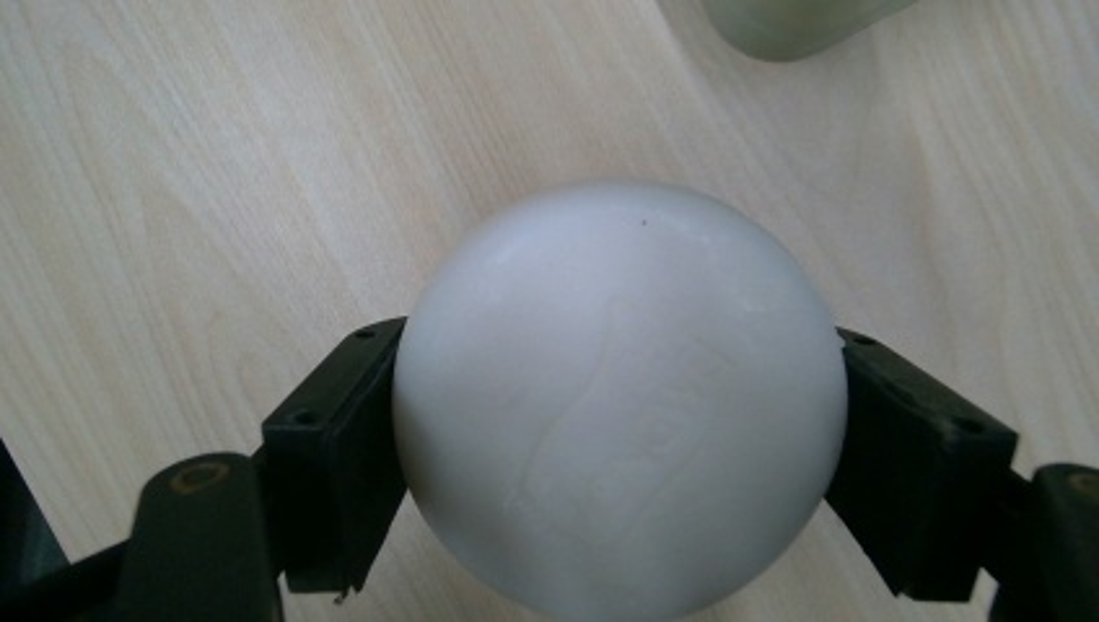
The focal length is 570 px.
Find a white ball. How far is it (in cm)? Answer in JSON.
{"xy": [620, 384], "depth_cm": 7.0}
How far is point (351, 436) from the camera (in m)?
0.070
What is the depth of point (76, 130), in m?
0.150
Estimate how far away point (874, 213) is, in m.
0.150
